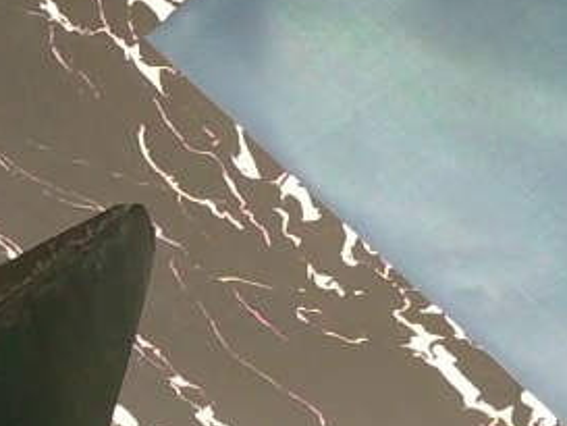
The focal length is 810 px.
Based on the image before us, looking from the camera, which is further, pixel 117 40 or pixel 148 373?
pixel 148 373

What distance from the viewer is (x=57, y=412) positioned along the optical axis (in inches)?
4.65

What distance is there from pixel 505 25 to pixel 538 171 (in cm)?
3.9

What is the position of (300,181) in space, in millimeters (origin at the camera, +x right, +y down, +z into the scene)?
(5, -8, 215)

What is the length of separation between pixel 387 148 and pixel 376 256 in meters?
0.038

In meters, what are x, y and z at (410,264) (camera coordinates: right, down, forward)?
(0.035, 0.014, 0.221)

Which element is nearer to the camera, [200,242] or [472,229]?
[472,229]

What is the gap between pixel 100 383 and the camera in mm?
134

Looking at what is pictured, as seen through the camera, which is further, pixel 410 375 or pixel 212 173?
pixel 410 375

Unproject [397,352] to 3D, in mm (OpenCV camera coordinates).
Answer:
(35, 42, 248)

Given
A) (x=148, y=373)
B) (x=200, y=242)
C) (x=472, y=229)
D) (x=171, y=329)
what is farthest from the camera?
(x=148, y=373)

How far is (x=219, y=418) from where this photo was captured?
309 millimetres

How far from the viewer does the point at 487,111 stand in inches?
7.03

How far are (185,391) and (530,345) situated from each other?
0.133 metres

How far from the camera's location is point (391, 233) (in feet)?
0.706

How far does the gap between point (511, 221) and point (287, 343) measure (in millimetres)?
95

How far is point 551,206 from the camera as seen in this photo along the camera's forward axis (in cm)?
19.0

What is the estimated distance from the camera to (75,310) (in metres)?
0.122

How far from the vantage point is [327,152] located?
8.04 inches

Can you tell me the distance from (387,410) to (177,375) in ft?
0.251

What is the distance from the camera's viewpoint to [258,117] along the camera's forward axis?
20.5 cm

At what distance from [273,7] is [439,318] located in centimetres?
10.3

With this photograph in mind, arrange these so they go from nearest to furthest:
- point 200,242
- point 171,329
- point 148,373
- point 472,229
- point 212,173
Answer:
point 472,229 < point 212,173 < point 200,242 < point 171,329 < point 148,373
